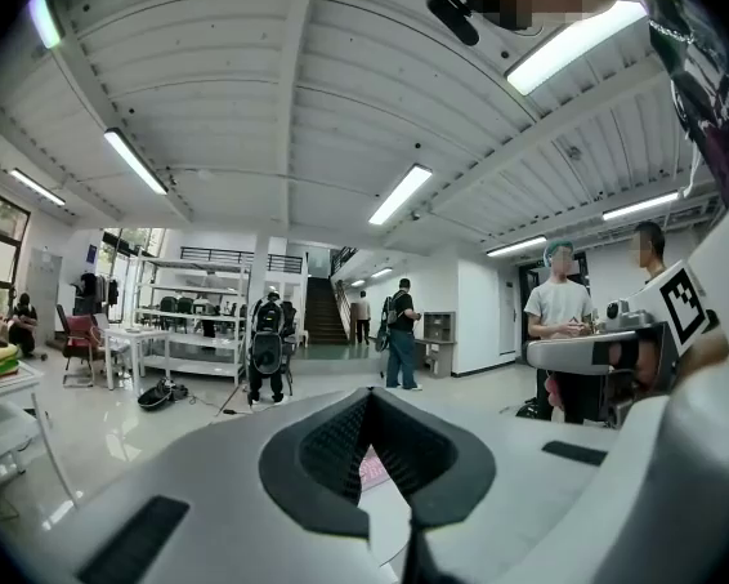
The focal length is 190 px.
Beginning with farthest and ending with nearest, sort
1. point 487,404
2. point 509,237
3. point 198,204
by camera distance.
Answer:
point 509,237
point 198,204
point 487,404

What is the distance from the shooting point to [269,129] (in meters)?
1.513

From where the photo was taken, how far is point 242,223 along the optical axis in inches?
129.89

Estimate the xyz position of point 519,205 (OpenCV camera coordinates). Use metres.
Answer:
(2.445, -1.384, 2.423)

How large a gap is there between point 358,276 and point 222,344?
3927 millimetres

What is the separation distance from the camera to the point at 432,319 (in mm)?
4233

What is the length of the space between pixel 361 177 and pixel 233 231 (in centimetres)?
266.2

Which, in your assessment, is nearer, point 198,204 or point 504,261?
point 198,204

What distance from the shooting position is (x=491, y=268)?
4163 millimetres

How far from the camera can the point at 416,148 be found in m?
1.769

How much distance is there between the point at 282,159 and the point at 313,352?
369.9 cm

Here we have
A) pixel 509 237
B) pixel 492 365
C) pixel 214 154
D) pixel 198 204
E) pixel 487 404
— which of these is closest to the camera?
pixel 214 154

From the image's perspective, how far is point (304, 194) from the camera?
2.685 meters

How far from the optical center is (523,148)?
127.0 centimetres

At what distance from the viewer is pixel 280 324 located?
2136 mm

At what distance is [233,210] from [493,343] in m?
6.144

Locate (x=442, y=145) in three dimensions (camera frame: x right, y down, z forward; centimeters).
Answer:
(80.4, -154.3, 166.2)

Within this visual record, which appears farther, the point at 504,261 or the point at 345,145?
the point at 504,261

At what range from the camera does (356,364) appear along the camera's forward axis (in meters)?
3.784

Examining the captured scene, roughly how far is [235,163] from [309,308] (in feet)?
13.352

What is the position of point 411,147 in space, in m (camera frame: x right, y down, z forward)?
(0.491, -1.540, 1.758)

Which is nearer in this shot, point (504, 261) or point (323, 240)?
point (323, 240)

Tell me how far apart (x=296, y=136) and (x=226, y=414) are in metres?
3.060
